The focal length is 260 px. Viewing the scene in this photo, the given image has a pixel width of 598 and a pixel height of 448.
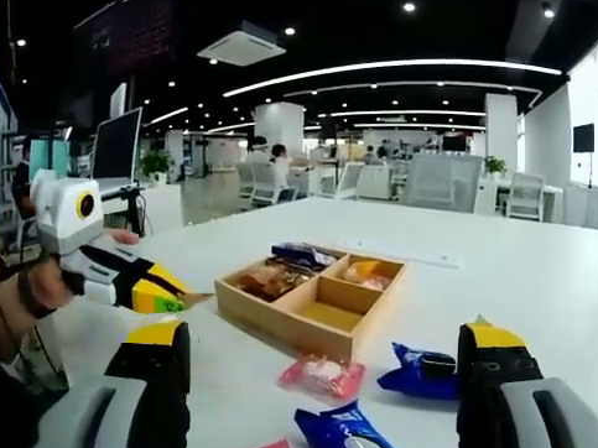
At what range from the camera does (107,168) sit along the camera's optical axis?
0.744 meters

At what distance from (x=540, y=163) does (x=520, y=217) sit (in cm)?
287.3

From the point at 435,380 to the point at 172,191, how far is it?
2181 millimetres

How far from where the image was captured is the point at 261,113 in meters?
5.015

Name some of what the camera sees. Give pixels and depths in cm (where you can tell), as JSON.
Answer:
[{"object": "small blue packet", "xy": [420, 369], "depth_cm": 17.8}, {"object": "red packet", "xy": [323, 374], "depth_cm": 20.9}, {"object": "white counter", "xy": [575, 279]}, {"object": "wooden tray", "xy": [310, 313]}]

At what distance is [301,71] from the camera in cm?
412.2

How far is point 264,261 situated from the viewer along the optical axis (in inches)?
16.22

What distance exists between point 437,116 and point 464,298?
569.0cm

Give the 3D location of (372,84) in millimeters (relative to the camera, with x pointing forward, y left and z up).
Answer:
(4549, -1421, 2792)

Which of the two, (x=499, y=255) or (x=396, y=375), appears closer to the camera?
(x=396, y=375)

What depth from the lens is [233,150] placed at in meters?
5.160

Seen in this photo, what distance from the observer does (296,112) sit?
5.181m

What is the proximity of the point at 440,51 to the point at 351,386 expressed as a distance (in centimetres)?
436.9

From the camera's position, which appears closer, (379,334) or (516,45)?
(379,334)

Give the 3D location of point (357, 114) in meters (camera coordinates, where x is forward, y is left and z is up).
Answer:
(5.122, -1.213, 2.338)

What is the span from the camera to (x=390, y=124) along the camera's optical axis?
500.4cm

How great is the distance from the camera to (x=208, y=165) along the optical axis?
5.234m

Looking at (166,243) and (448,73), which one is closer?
(166,243)
